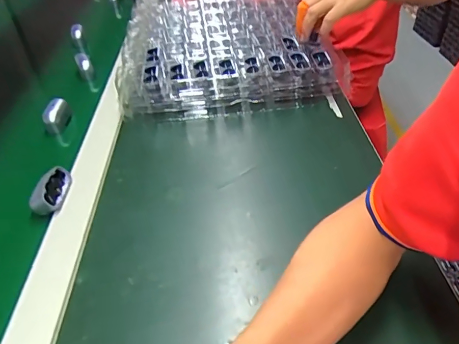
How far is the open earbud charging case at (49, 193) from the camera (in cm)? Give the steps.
Edges: (62, 167), (38, 215)
Real size ≈ 6.1 cm
Size in the image = √((62 − 38)² + (215 − 167)²) = 54 px
Focal length ≈ 400 px
Depth = focal length × real size ÷ size in the image = 400 × 6.1 ÷ 54 = 45.2 cm
